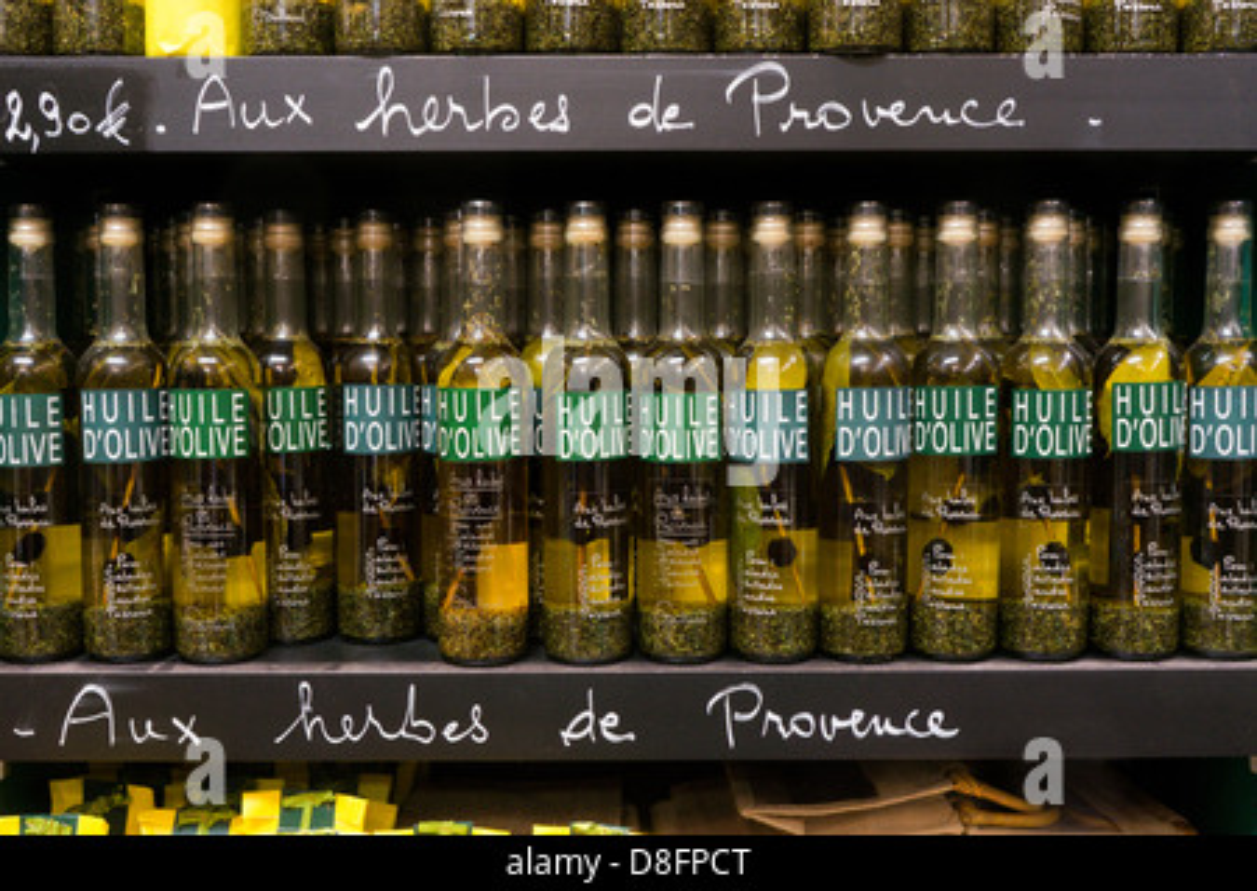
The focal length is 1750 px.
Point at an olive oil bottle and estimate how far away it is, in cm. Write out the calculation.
Position in the image: (1135, 456)
Edge pixels: (1135, 657), (1146, 199)
Size in pixels = √((1146 - 1135)² + (657 - 199)²) = 458 px
Physical size ≈ 27.2 cm
Depth = focal length × physical size / size in pixels = 1750 × 27.2 / 458 = 103.9 cm
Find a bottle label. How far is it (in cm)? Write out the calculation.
Position in the image: (1051, 425)
Edge pixels: (1012, 425), (1090, 423)
Size in pixels = √((1090 - 1012)² + (425 - 423)²) = 78 px
Physical size ≈ 4.6 cm
Depth = focal length × physical size / size in pixels = 1750 × 4.6 / 78 = 103.2 cm
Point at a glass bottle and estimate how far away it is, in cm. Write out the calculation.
Position in the image: (481, 465)
Edge pixels: (481, 202), (487, 660)
Size in pixels = √((487 - 481)² + (660 - 202)²) = 458 px
Physical size ≈ 27.0 cm
Depth = focal length × physical size / size in pixels = 1750 × 27.0 / 458 = 103.2 cm
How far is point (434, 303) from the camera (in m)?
1.178
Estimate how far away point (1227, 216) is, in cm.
103.7
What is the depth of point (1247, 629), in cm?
103.7
